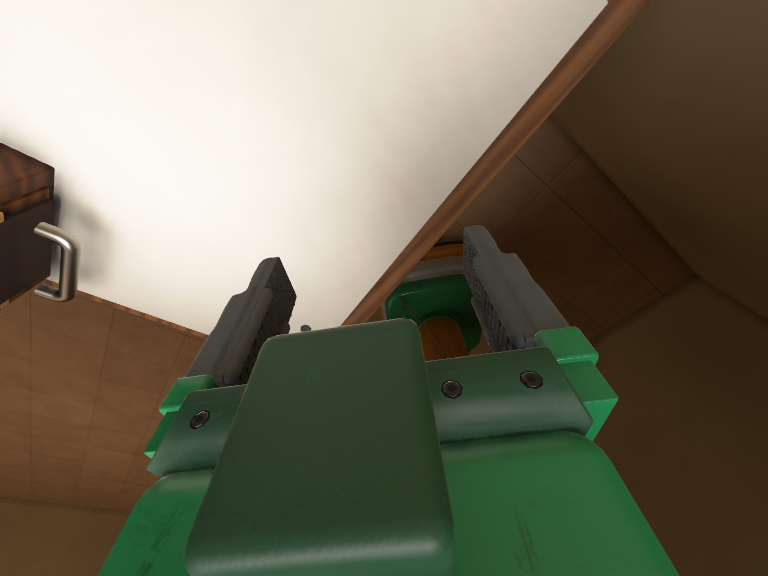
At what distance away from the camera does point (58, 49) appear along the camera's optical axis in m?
0.272

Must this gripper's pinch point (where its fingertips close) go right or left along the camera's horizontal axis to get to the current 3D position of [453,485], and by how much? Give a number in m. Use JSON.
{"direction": "right", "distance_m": 0.018}

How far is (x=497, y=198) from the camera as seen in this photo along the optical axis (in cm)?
118.3

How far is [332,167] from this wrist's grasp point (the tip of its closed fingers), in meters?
0.238

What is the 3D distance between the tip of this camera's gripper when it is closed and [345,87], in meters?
0.244

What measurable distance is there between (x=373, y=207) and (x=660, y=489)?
1.804 meters

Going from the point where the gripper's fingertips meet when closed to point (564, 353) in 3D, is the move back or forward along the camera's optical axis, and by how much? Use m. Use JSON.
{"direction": "back", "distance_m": 0.079}

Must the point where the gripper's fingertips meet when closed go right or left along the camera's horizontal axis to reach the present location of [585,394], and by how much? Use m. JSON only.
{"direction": "right", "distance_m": 0.054}

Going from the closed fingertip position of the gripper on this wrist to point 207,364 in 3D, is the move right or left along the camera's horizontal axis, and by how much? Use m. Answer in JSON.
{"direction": "left", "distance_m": 0.054}

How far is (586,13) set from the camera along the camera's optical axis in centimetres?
27.6

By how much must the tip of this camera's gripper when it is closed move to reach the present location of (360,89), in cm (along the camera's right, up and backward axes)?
(-1.9, 19.3, -14.5)

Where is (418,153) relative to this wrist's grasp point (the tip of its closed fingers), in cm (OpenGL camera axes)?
(4.6, 14.6, -18.7)

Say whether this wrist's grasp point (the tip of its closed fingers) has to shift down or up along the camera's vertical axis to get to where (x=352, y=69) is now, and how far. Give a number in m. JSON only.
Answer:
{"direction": "up", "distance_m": 0.206}

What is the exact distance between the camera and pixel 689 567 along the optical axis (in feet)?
3.690

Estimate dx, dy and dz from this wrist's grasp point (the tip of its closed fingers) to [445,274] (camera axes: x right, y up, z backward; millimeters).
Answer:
(241, 39, -964)

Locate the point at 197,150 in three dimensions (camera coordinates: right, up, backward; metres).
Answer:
(-0.210, 0.155, -0.330)

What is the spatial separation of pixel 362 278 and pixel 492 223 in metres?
0.978

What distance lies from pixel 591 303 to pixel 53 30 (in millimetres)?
1955

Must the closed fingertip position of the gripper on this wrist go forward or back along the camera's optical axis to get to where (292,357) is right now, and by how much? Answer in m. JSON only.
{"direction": "back", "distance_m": 0.105}

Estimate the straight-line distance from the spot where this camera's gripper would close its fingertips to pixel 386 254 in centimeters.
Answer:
27.2
